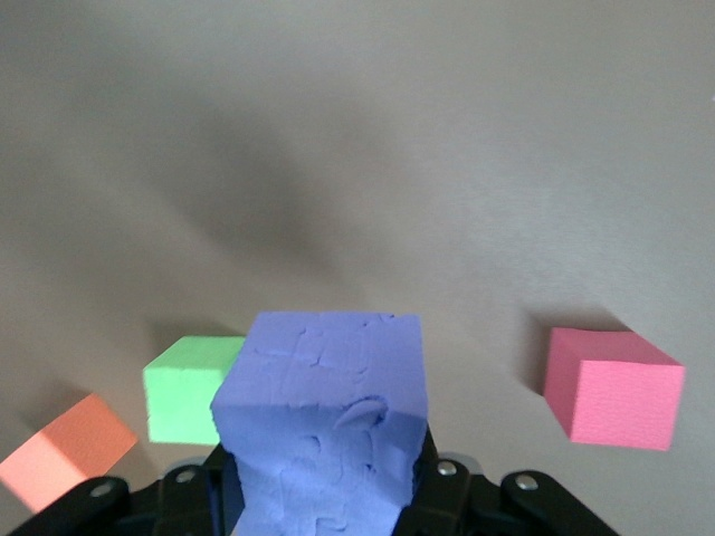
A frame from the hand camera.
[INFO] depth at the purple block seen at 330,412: 119mm
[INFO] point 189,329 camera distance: 360mm
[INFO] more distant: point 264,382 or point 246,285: point 246,285
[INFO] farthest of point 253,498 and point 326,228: point 326,228
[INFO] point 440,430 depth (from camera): 355mm
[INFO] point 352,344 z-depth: 146mm
